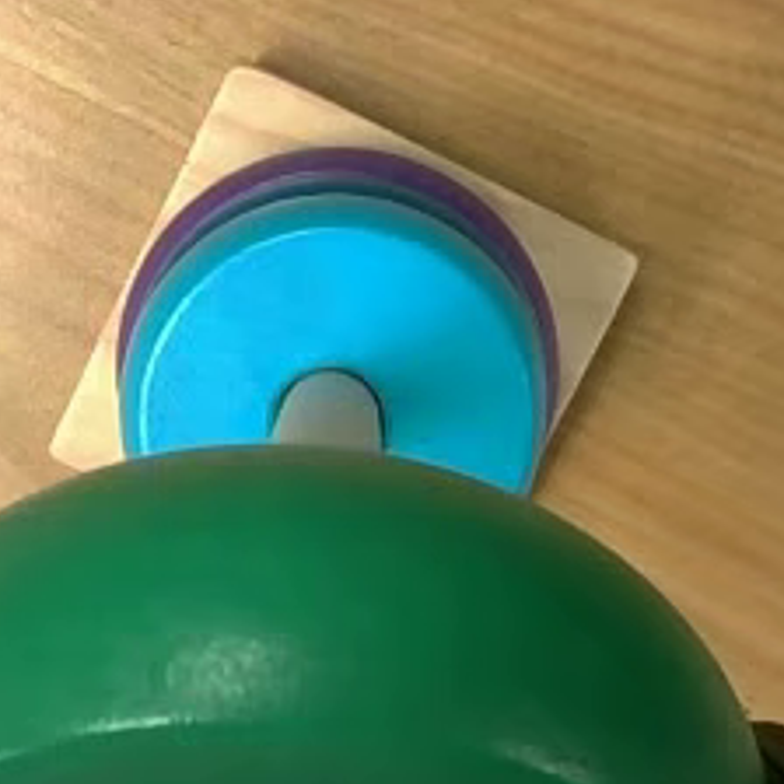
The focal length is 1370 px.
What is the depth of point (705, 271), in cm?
26.8
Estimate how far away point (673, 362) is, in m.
0.27
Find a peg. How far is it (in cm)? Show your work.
Pixel: (327, 407)
Edge pixels: (281, 403), (378, 413)
Size in pixels = √((378 - 281)² + (413 - 403)²) = 98 px
Real size ≈ 1.3 cm
Depth = focal length × real size / size in pixels = 1370 × 1.3 / 98 = 18.2 cm
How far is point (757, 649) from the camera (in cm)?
27.9
